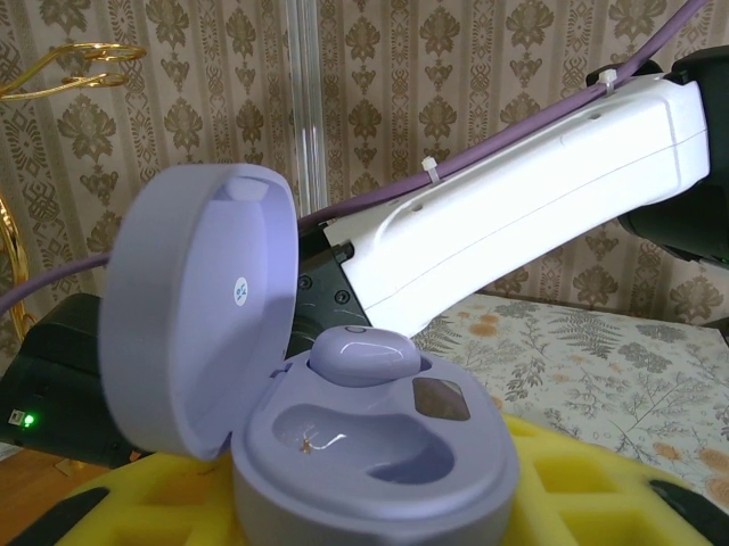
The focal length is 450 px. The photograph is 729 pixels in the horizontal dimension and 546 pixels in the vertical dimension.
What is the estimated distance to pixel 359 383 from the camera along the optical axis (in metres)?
0.079

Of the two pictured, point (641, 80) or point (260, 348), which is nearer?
point (260, 348)

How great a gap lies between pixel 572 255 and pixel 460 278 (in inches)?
24.03

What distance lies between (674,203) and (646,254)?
52.0 cm

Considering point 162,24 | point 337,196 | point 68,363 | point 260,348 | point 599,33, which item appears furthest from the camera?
point 337,196

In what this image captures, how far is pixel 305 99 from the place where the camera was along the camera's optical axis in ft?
2.769

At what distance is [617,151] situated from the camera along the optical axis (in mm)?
201

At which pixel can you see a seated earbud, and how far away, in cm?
[362, 354], 8.1 cm

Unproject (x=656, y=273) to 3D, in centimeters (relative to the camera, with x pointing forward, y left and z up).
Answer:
(68.9, -45.2, 0.0)

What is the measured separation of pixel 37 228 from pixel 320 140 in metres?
0.524

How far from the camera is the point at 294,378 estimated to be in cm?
7.9

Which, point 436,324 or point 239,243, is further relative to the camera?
point 436,324

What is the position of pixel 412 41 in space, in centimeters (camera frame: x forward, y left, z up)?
(74.7, -7.5, 39.4)

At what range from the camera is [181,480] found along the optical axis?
0.068 meters

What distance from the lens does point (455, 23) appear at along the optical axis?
2.329 ft

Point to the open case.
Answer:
(377, 478)

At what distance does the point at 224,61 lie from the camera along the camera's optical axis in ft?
2.241

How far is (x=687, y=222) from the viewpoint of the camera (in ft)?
0.777

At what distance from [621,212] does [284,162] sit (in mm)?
717
